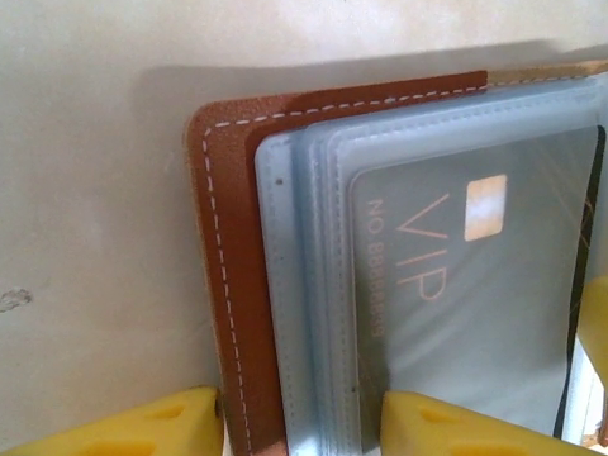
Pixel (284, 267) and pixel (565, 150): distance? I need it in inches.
~2.2 inches
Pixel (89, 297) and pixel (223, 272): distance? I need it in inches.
~0.9 inches
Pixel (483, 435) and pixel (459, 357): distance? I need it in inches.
~1.1 inches
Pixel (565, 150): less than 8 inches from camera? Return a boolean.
true
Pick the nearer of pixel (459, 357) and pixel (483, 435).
Should be pixel (483, 435).
